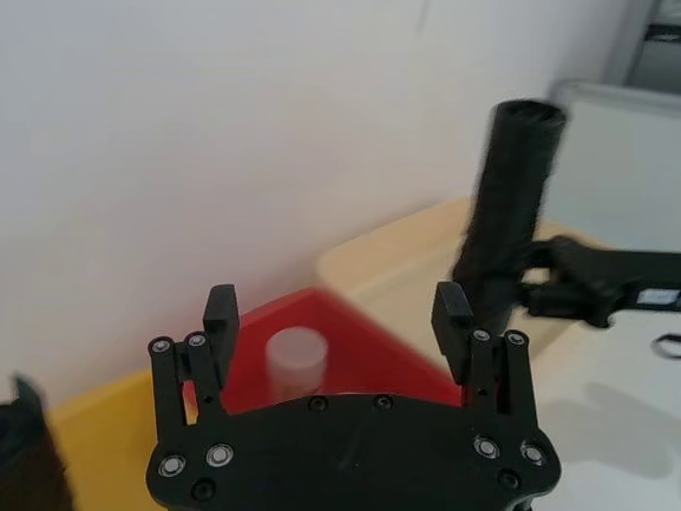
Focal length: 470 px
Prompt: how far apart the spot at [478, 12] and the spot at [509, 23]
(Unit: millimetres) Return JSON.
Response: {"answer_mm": 103}

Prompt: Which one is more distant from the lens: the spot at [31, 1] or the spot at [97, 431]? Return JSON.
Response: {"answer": "spot at [97, 431]"}

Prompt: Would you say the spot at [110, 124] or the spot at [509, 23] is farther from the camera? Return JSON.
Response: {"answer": "spot at [509, 23]"}

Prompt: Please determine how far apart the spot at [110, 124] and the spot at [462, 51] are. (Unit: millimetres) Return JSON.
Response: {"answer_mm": 504}

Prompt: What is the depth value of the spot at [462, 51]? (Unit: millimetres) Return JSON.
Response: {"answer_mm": 657}

